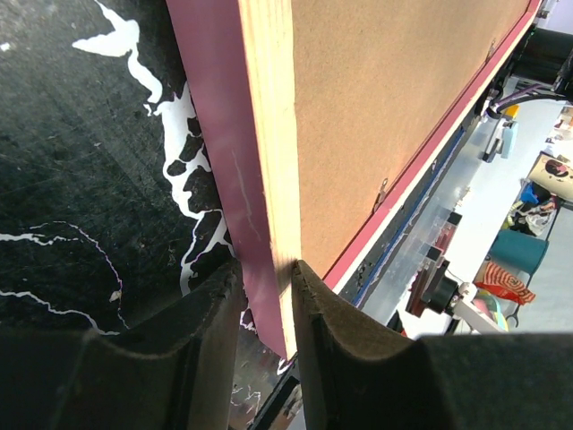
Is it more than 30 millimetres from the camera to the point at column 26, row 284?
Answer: yes
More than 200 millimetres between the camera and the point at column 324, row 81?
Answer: no
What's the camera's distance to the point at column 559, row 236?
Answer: around 2438 millimetres
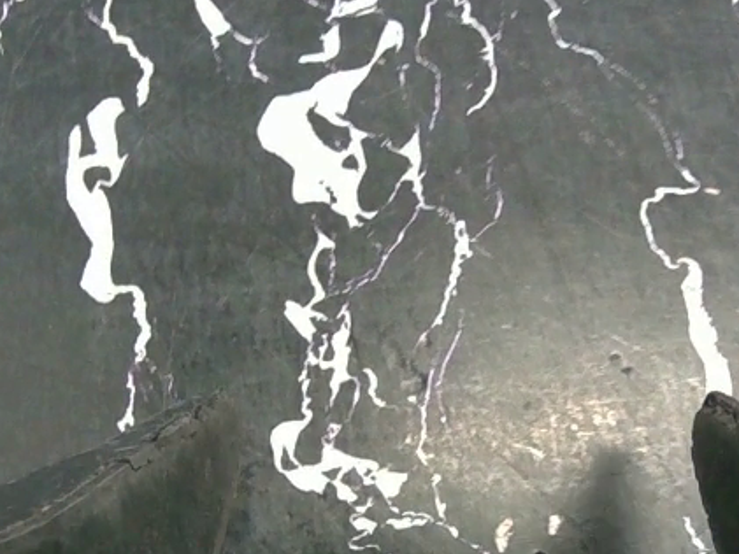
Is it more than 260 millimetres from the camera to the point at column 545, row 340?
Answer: no
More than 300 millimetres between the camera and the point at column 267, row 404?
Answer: no
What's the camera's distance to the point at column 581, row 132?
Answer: around 194 millimetres
